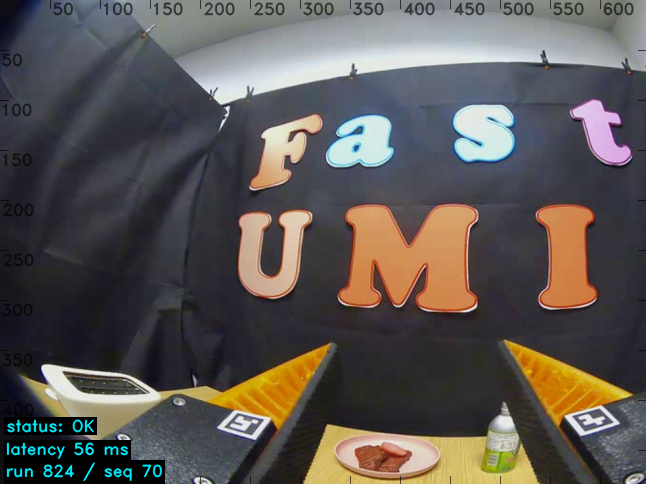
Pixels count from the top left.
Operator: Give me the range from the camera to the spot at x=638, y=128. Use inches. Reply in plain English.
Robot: In camera coordinates, the spot at x=638, y=128 has a depth of 21.5 in.
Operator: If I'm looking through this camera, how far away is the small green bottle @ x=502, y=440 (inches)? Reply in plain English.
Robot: Measured from the camera, the small green bottle @ x=502, y=440 is 13.3 in away.
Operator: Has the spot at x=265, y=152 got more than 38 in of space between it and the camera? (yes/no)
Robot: yes
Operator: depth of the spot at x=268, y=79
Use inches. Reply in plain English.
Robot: The spot at x=268, y=79 sits 63.9 in from the camera.
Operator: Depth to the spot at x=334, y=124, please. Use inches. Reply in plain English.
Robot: The distance between the lens and the spot at x=334, y=124 is 43.7 in.
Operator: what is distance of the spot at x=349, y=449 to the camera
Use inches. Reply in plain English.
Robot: From the lens, the spot at x=349, y=449 is about 20.7 in away.
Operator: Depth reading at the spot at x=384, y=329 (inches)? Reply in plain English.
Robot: The z-distance from the camera to the spot at x=384, y=329 is 30.9 in.
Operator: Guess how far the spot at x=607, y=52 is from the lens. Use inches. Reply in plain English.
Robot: The camera depth at the spot at x=607, y=52 is 33.2 in.
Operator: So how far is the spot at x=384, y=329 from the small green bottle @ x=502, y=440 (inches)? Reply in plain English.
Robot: In the real scene, the spot at x=384, y=329 and the small green bottle @ x=502, y=440 are separated by 18.4 in, point to point.
